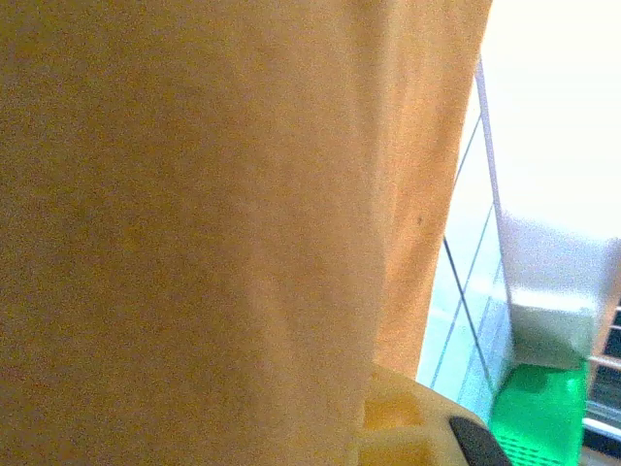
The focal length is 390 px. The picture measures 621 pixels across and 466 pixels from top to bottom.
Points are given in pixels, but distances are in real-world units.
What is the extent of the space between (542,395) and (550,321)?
3.98 inches

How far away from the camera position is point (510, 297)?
1.668 ft

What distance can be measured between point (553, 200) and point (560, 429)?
1.001 ft

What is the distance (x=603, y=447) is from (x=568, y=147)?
0.737 meters

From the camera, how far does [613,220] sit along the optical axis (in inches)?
13.23

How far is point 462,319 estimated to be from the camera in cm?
32.3

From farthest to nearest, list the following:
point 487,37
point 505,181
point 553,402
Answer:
point 553,402, point 505,181, point 487,37

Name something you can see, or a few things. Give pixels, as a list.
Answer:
- orange cloth [212, 213]
- green mesh basket [544, 417]

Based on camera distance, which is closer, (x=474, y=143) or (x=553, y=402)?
(x=474, y=143)

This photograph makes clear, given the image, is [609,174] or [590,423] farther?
[590,423]

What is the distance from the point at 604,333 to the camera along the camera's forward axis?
1.649ft

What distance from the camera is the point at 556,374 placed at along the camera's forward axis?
0.580 m

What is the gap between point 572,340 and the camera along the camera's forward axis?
1.811 feet

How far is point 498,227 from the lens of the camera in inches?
15.01

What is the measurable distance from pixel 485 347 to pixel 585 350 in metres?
0.263

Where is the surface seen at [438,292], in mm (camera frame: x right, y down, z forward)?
(88, 39, 259)

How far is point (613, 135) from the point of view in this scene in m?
0.270

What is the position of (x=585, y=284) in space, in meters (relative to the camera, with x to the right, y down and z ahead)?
(0.314, 0.056, 0.430)
